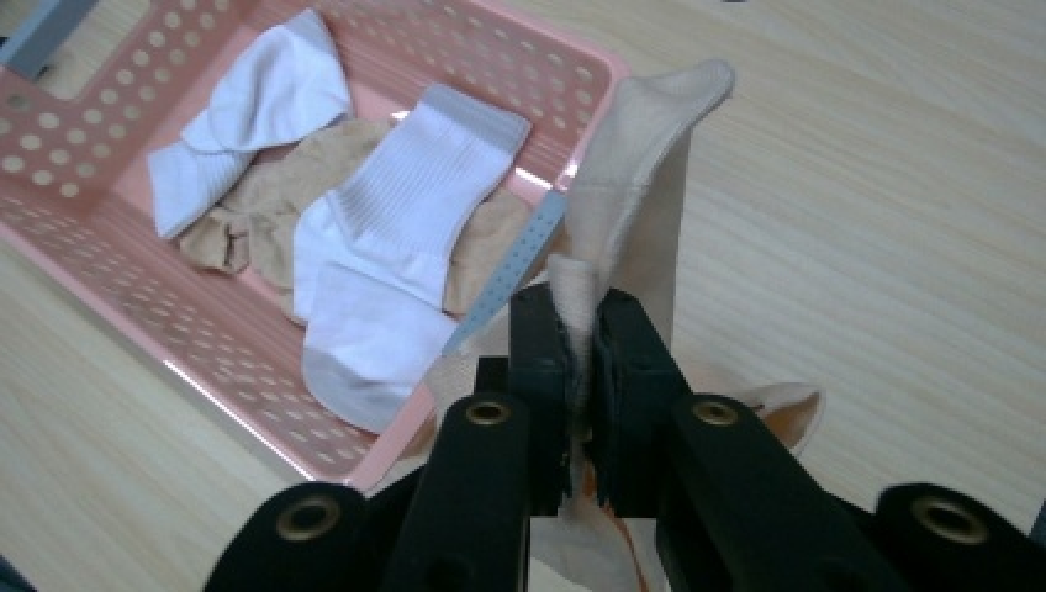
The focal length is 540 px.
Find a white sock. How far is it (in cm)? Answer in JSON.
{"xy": [282, 92], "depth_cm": 32.6}
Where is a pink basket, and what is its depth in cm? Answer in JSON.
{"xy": [205, 321], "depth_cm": 28.6}
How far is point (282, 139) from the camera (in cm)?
31.7
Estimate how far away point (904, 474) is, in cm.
24.6
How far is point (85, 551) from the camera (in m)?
0.290
